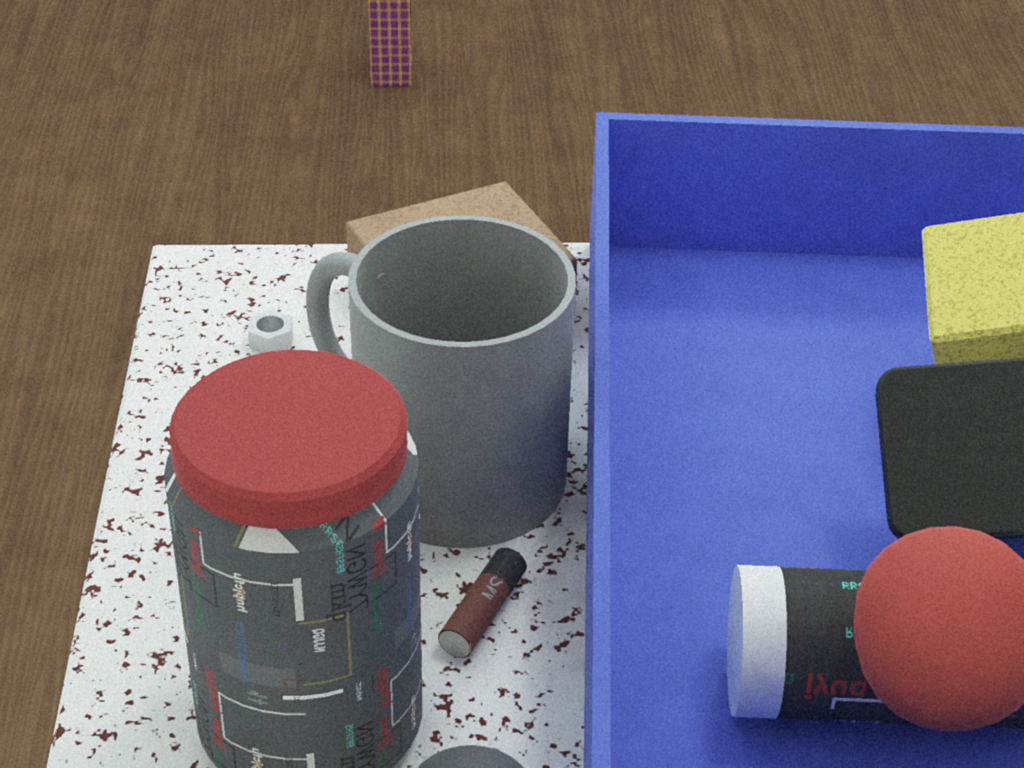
measured depth of the nut located at (270, 331) (cm): 85
range to the battery located at (482, 602) (cm): 70
depth of the mug located at (466, 391) (cm): 69
the mug located at (466, 391) → the surface at (168, 407) length (cm): 18
